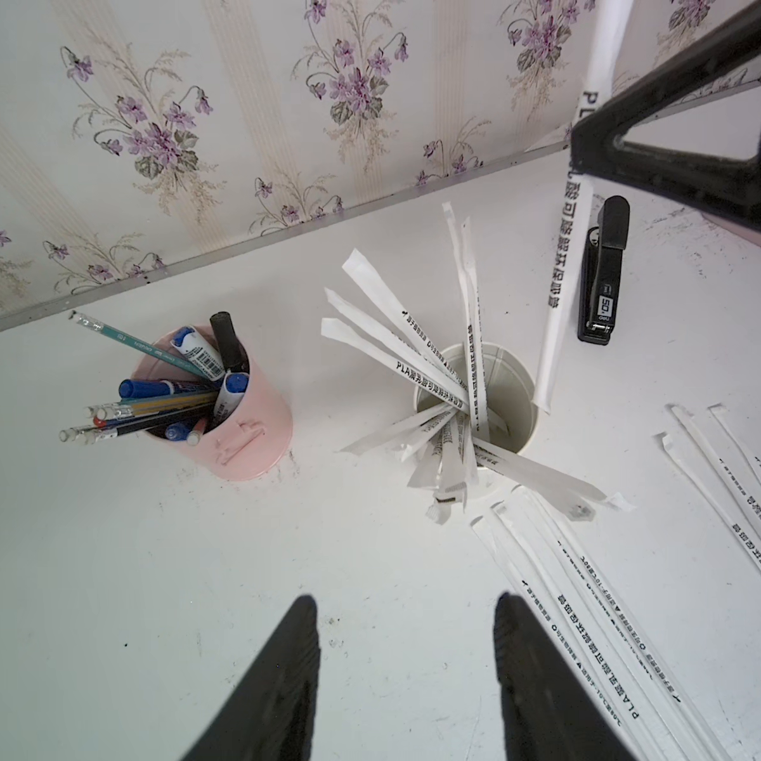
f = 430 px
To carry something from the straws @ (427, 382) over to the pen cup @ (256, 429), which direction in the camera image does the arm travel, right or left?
left
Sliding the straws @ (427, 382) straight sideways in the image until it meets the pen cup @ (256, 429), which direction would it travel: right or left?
left
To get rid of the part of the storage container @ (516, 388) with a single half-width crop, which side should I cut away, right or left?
right
